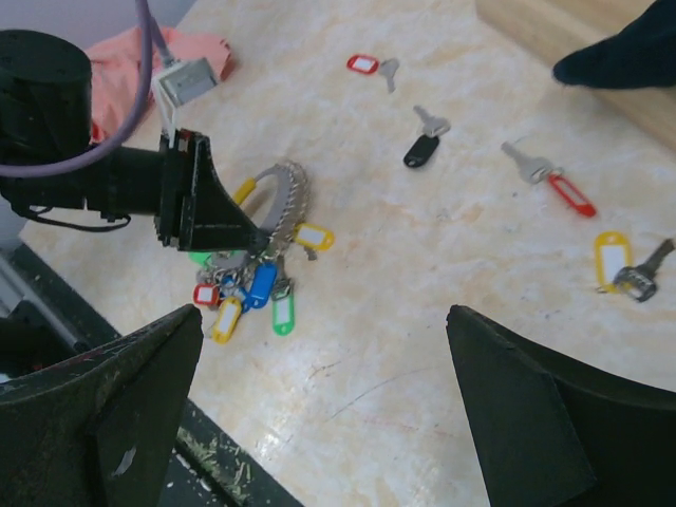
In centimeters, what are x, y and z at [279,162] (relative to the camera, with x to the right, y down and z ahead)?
(-6.9, -11.1, 48.5)

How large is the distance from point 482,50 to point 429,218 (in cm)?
20.4

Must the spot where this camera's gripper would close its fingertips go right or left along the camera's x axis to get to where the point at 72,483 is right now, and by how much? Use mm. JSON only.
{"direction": "left", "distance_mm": 44}

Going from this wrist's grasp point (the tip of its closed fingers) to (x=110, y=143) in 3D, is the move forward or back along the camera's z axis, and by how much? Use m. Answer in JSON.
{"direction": "forward", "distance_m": 0.137}

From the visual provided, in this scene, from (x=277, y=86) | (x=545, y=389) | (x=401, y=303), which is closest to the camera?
(x=545, y=389)

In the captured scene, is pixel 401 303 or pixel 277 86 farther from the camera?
pixel 277 86

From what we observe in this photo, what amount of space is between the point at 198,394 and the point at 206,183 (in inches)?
8.09

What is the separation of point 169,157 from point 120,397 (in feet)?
0.881

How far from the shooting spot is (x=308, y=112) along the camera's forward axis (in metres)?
0.506

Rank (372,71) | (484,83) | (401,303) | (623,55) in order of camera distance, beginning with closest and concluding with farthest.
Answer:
(623,55) → (401,303) → (484,83) → (372,71)

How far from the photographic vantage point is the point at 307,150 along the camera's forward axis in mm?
479

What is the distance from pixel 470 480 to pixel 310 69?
0.493 metres

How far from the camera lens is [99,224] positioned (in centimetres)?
59.5

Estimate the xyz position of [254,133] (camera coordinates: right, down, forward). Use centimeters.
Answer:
(-10.8, -15.9, 53.3)

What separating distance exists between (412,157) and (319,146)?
0.122m

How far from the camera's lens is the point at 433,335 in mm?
332

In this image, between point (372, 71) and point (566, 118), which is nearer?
point (566, 118)

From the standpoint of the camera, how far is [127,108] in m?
0.638

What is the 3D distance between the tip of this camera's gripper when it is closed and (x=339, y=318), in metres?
0.226

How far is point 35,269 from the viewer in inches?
24.58

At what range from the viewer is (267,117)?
535mm

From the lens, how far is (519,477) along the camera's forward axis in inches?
3.71

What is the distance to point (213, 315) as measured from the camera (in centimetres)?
43.6

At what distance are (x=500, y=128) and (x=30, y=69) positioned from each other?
1.200 ft

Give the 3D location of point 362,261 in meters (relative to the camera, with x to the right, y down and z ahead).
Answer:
(0.023, 0.004, 0.387)

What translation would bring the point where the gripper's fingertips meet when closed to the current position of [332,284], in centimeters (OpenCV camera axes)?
(-0.2, 0.6, 24.2)

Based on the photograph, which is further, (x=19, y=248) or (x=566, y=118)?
(x=19, y=248)
